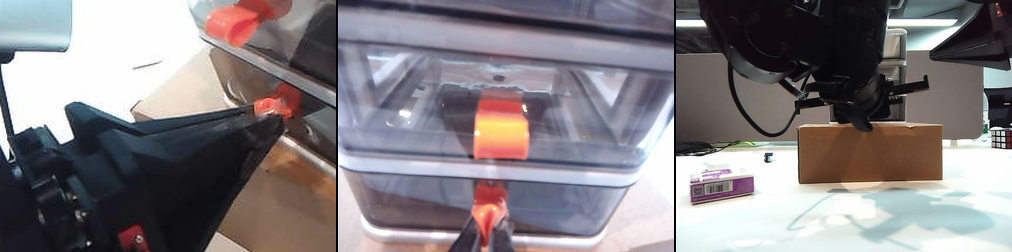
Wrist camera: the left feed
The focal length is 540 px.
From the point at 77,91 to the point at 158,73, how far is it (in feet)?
0.28

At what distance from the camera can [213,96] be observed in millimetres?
296

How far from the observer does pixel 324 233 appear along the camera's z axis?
0.803 feet

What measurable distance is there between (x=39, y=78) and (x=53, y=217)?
0.44 m

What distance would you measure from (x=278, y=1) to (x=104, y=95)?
1.158ft

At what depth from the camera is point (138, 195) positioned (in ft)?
0.56

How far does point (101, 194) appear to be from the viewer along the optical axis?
0.17 metres

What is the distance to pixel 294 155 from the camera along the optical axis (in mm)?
241

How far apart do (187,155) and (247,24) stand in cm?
5.1

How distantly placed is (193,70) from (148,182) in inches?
5.91

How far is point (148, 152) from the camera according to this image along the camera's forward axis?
0.622 feet

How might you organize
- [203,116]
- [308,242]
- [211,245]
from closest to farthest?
[203,116]
[308,242]
[211,245]

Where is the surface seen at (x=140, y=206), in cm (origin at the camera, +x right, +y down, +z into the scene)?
(-0.8, 2.5, 17.0)

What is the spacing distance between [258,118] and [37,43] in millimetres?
98

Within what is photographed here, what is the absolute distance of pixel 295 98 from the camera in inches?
8.26

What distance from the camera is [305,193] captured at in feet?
0.76

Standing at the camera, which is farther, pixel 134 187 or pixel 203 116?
pixel 203 116

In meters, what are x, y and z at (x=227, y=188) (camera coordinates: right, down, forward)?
(0.022, 0.023, 0.203)

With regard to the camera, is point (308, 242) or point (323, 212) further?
point (308, 242)

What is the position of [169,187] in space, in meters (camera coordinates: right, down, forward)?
(0.001, 0.021, 0.189)

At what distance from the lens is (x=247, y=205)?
0.943ft

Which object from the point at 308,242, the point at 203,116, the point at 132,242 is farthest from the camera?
the point at 308,242

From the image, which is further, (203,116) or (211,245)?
(211,245)
